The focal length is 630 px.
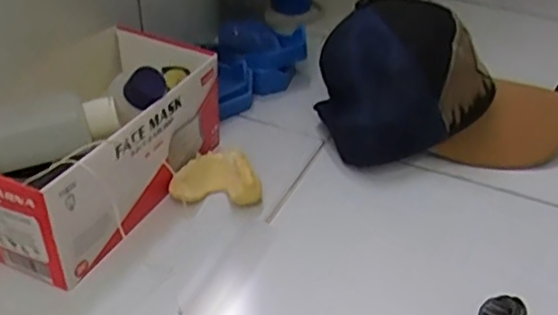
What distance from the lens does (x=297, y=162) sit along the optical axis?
0.550 meters

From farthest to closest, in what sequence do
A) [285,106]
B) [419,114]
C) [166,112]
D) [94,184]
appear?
[285,106], [419,114], [166,112], [94,184]

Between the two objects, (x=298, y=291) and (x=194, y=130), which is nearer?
(x=194, y=130)

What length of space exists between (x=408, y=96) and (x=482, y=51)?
489 millimetres

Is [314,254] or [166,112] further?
[314,254]

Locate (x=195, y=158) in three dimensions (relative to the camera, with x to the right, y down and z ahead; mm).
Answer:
(-68, 1, 509)

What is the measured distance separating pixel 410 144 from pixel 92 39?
0.945 ft

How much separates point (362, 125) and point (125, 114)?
0.191m

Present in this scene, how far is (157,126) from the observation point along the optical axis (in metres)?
0.454

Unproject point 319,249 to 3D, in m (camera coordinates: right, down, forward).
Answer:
(0.036, 0.082, 0.553)

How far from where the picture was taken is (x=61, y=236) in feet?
1.289

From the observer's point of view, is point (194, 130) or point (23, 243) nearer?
point (23, 243)

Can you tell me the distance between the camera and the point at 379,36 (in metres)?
0.529

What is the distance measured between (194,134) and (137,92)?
0.235ft

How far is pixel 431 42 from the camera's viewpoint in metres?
0.526

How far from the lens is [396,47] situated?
0.521 metres

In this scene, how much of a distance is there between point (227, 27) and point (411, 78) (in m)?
0.207

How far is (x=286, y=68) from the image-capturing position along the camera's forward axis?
2.073ft

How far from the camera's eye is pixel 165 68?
530 millimetres

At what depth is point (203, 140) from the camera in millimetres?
519

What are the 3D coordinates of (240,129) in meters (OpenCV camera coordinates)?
(-0.036, -0.026, 0.591)

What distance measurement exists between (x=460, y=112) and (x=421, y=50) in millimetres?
65

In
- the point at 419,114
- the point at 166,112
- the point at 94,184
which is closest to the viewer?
the point at 94,184
